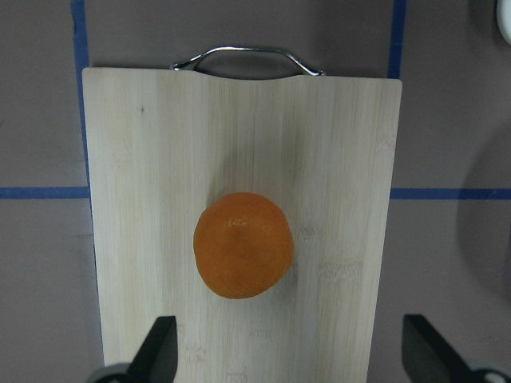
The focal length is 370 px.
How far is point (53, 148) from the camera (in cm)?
27.4
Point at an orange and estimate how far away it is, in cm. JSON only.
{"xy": [242, 235], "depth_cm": 22.8}
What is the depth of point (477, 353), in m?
0.354
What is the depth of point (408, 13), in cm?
26.3
